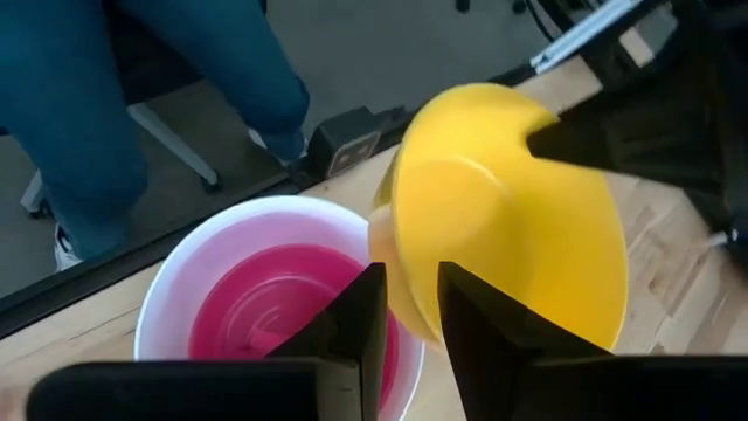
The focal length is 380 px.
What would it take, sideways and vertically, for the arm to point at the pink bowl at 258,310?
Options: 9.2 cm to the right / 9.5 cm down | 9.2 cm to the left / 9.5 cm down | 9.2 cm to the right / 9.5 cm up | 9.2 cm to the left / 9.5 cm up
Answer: 9.2 cm to the left / 9.5 cm down
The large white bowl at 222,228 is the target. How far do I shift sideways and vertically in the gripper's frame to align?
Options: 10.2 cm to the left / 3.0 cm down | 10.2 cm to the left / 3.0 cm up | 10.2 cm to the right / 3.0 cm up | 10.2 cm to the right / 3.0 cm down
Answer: 10.2 cm to the left / 3.0 cm down
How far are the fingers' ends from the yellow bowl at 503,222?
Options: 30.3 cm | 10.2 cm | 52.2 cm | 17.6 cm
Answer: 10.2 cm
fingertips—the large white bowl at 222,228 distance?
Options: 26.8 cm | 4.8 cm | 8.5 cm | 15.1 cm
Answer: 15.1 cm
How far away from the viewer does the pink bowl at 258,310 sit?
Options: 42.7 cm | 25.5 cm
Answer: 25.5 cm
